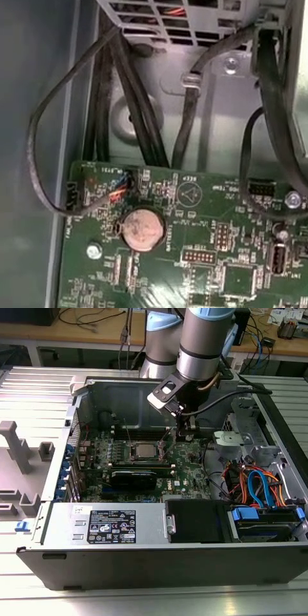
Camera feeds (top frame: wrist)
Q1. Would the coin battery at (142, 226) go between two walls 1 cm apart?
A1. No

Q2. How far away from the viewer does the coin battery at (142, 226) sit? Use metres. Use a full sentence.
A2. The camera sees the coin battery at (142, 226) at a depth of 0.199 m.

